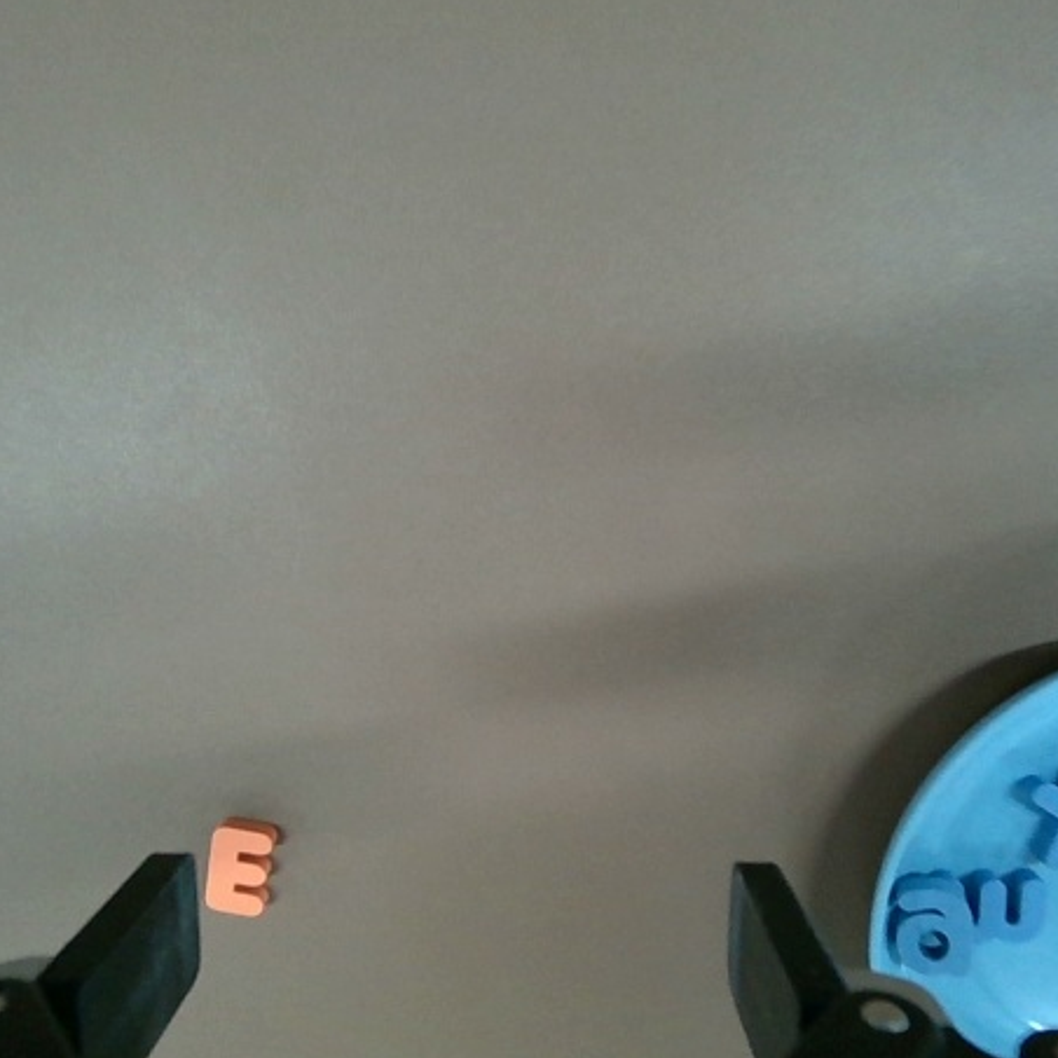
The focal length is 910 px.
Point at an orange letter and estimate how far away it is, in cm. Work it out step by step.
Location: (242, 846)
Endpoints: (210, 862), (268, 871)
Span in pixels = √((268 - 210)² + (871 - 862)²) = 59 px
Real span ≈ 2.0 cm
Depth = focal length · real span / span in pixels = 910 · 2.0 / 59 = 30.8 cm
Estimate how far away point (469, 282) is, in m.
0.28
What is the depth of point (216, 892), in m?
0.31
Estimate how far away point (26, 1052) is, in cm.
9.6
